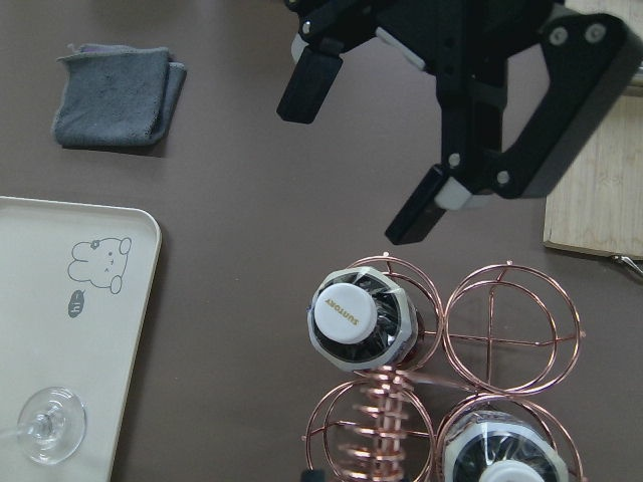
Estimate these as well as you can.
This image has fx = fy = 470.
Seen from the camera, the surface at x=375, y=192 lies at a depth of 0.477 meters.
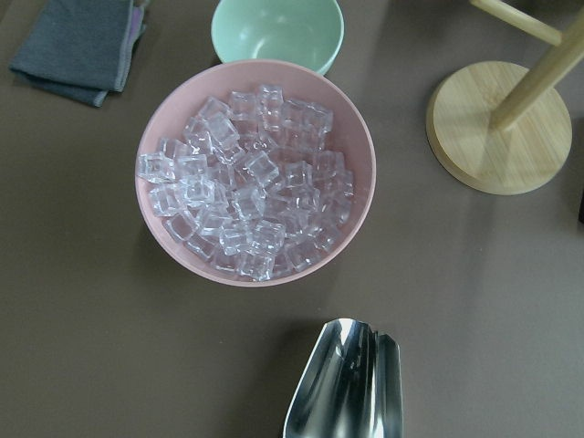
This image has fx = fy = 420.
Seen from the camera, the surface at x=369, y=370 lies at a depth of 0.378 meters.
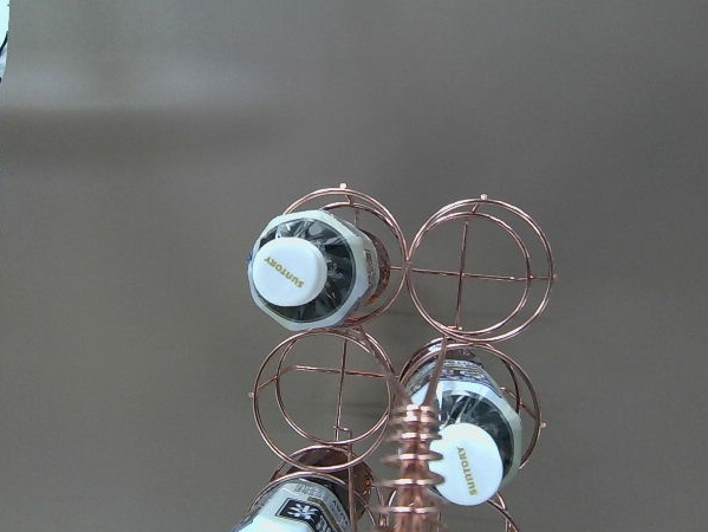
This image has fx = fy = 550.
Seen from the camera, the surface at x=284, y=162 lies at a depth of 0.499 meters.
